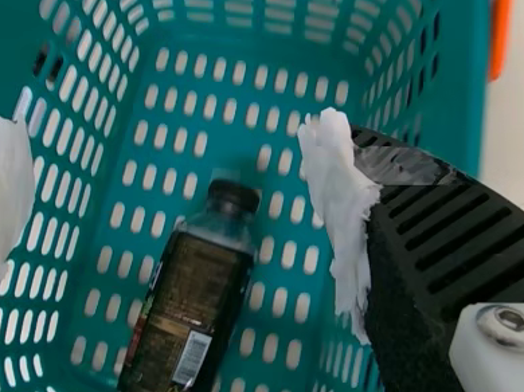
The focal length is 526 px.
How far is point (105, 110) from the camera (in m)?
0.42
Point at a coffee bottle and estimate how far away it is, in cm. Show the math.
Pixel: (189, 319)
Edge pixels: (152, 283), (238, 315)
Size in the image = √((238 - 152)² + (315 - 283)²) = 92 px
Physical size ≈ 6.2 cm
Distance = focal length · physical size / size in the image = 526 · 6.2 / 92 = 35.4 cm
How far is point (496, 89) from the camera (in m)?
0.31
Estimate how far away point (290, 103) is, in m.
0.46
